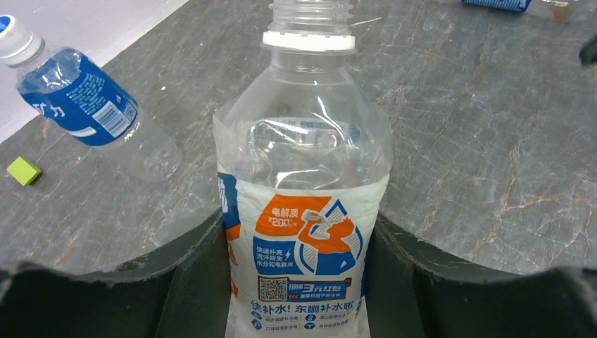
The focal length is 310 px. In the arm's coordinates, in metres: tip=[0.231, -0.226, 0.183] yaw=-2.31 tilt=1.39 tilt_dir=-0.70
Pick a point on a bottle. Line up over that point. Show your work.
Bottle: pixel (65, 86)
Going straight down, the gripper lands at: (299, 207)
Error right in the image ≈ -0.197 m
Error up in the image ≈ 0.125 m
Image right, in the arm's axes = (cos(yaw), sin(yaw)) = (cos(-2.31), sin(-2.31)) = (-0.674, -0.739)
Image up, in the arm's axes = (-sin(yaw), cos(yaw)) = (0.739, -0.674)
Move = error right × image right + error up × image up = -0.197 × (-0.674, -0.739) + 0.125 × (0.739, -0.674) = (0.225, 0.061) m
Goal = tip + move = (0.231, -0.226) + (0.225, 0.061) = (0.456, -0.165) m
Distance to move = √(0.225² + 0.061²) = 0.233 m
Lined up before moving (within 0.02 m)? 0.233 ≥ 0.02, so no
